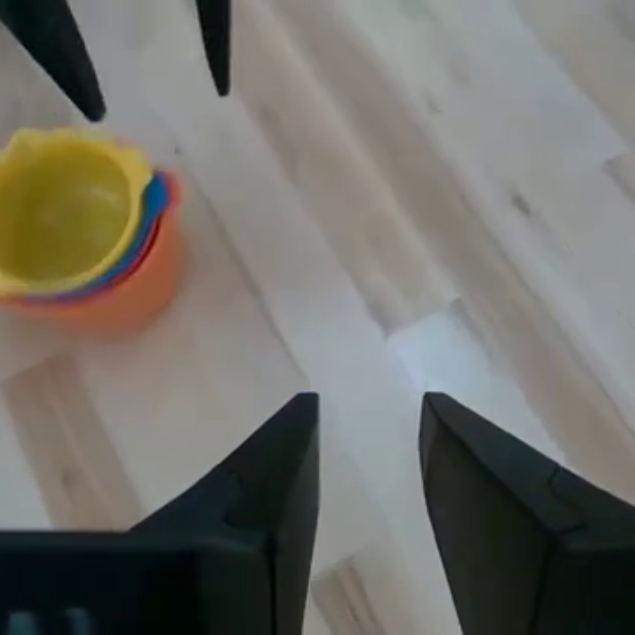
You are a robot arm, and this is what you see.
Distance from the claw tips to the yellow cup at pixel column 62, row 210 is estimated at 216 mm.
